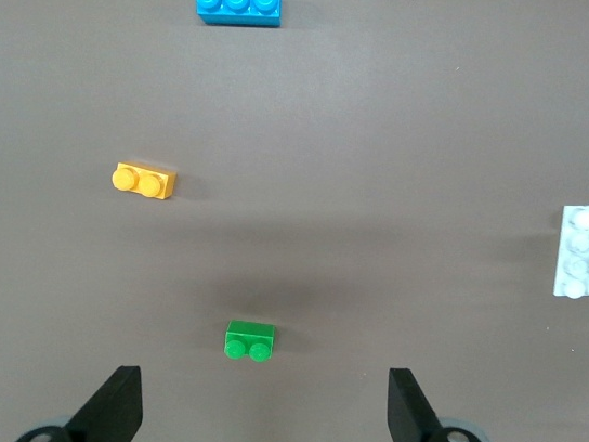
The green brick at <248, 338> is roughly 6.2 cm across.
Depth comparison of the green brick at <248, 338> and the block at <236, 3>: the farther is the green brick.
As the crow flies, the block at <236, 3> to the green brick at <248, 338> is 40.5 cm.
